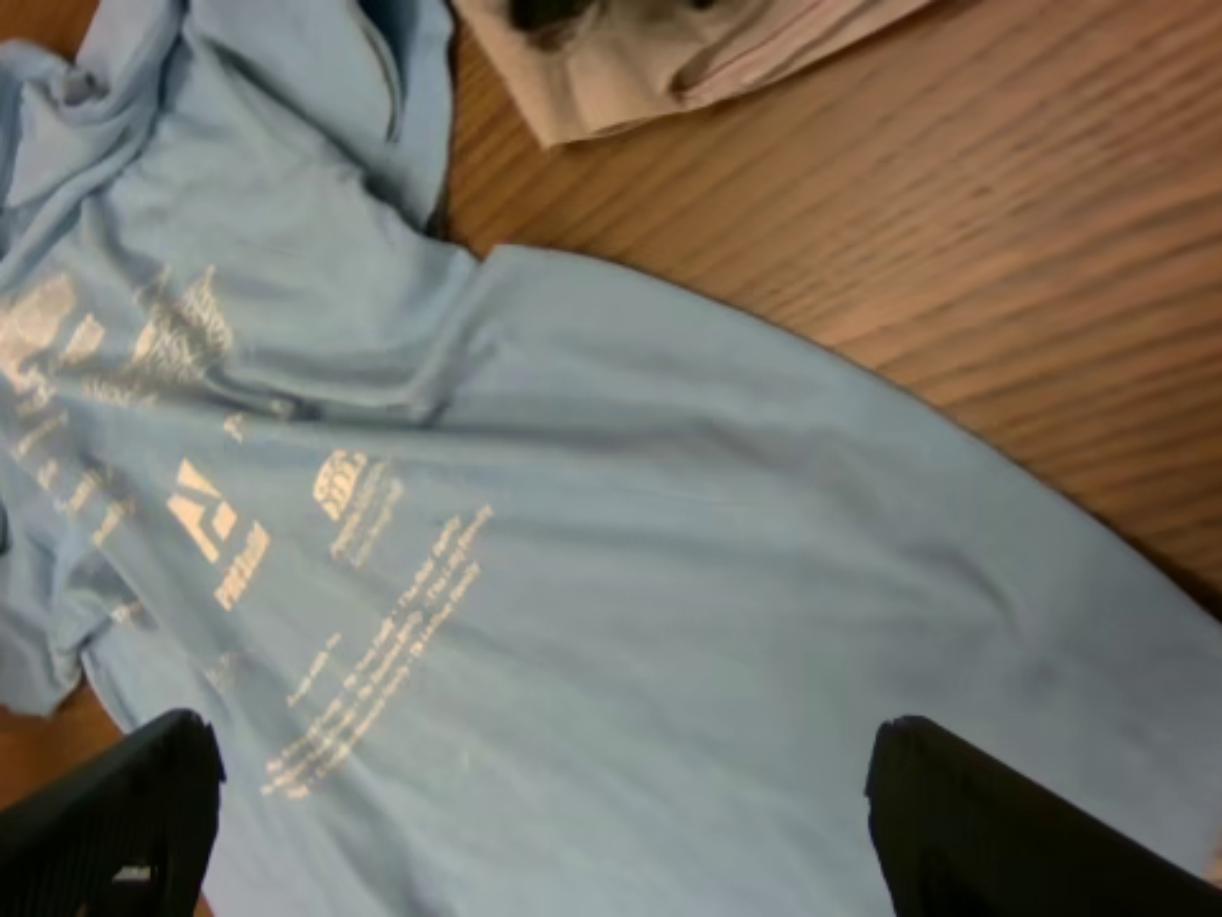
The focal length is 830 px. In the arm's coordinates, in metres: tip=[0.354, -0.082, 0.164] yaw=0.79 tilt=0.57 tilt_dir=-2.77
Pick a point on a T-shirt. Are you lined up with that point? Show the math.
T-shirt: at (546, 556)
Spot straight below the gripper: (847, 472)
Error right in the image ≈ -0.103 m
Error up in the image ≈ -0.044 m
Image right, in the arm's axes = (cos(yaw), sin(yaw)) = (cos(0.79), sin(0.79)) = (0.704, 0.710)
Image up, in the arm's axes = (-sin(yaw), cos(yaw)) = (-0.710, 0.704)
Move = error right * image right + error up * image up = -0.103 * (0.704, 0.710) + (-0.044) * (-0.710, 0.704) = (-0.041, -0.104) m
New position = tip + move = (0.354, -0.082) + (-0.041, -0.104) = (0.313, -0.186) m
Distance to move = sqrt((-0.041)^2 + (-0.104)^2) = 0.112 m
Lined up (within 0.02 m)? 0.112 >= 0.02, so no
